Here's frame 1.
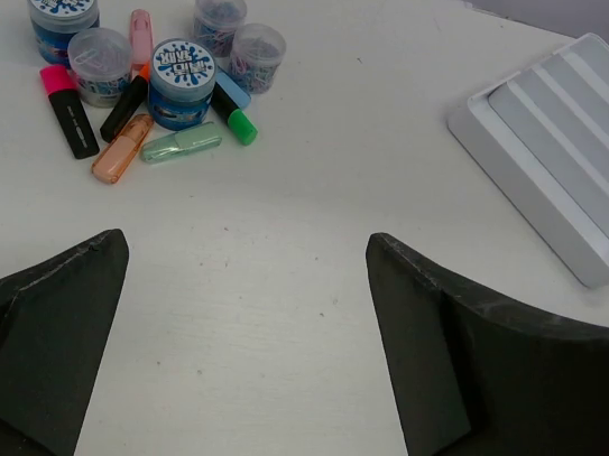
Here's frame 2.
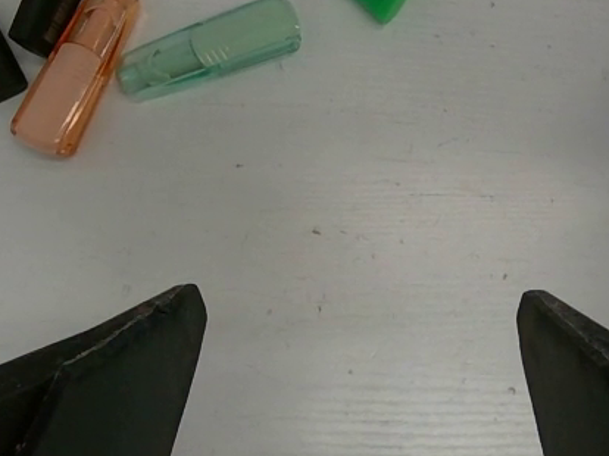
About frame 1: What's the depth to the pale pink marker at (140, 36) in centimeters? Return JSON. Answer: {"value_cm": 49.1}
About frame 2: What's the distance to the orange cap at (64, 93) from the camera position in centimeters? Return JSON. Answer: {"value_cm": 24.7}
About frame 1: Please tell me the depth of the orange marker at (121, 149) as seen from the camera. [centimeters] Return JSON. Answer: {"value_cm": 42.2}
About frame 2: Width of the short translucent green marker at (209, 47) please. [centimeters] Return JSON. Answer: {"value_cm": 2.5}
